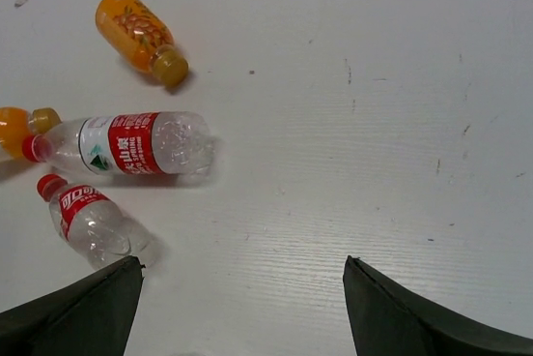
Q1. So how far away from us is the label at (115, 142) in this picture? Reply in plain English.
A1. The label at (115, 142) has a depth from the camera of 38.0 cm.

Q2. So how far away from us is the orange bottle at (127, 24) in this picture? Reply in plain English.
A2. The orange bottle at (127, 24) has a depth from the camera of 42.5 cm.

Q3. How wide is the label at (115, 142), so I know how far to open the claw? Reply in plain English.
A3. Side to side, the width of the label at (115, 142) is about 5.7 cm.

